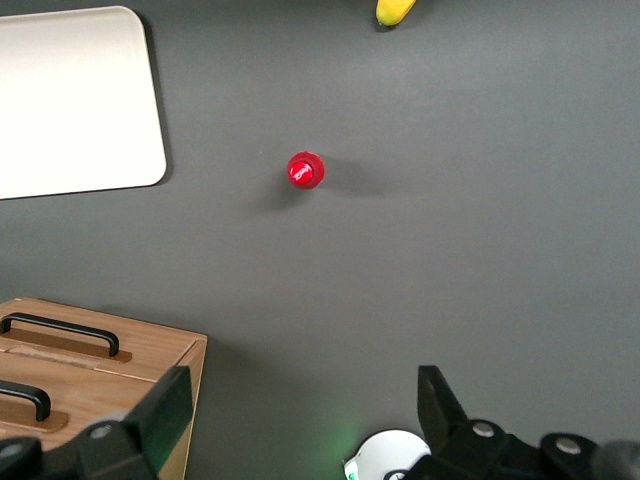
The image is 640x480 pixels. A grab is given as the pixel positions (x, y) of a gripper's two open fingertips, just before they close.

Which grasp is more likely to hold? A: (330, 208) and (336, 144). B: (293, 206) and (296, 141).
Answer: B

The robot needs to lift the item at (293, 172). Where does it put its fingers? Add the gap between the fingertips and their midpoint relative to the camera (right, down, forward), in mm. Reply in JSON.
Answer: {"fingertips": [[297, 152], [313, 195]], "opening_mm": 57, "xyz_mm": [-23, -82, 476]}

